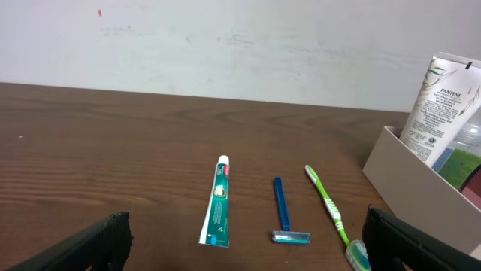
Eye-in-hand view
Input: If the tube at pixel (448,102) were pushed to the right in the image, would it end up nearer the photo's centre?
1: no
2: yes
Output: 1
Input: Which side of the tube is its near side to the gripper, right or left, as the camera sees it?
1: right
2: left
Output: 2
